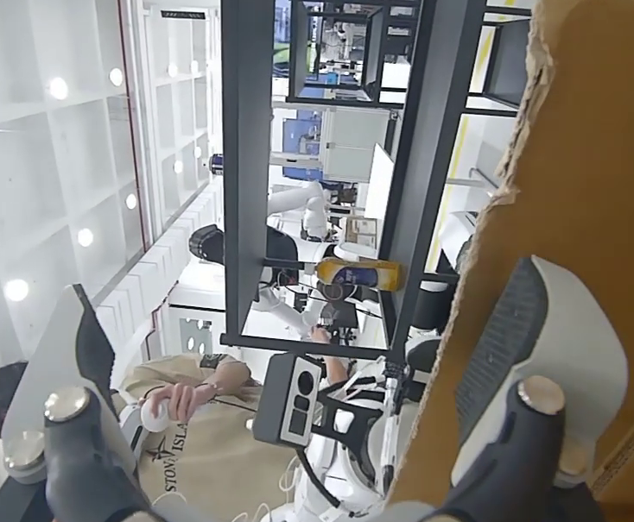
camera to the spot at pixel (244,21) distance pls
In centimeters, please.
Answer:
Somewhere near 63.0 centimeters.
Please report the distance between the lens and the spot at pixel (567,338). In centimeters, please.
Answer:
Its depth is about 8.1 centimeters.
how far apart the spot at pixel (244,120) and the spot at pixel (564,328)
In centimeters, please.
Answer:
roughly 69.6 centimeters
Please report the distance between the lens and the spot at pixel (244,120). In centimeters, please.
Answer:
That's 70.8 centimeters.
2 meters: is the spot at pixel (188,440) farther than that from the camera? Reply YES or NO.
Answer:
NO
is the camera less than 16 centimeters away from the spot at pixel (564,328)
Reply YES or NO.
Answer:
YES
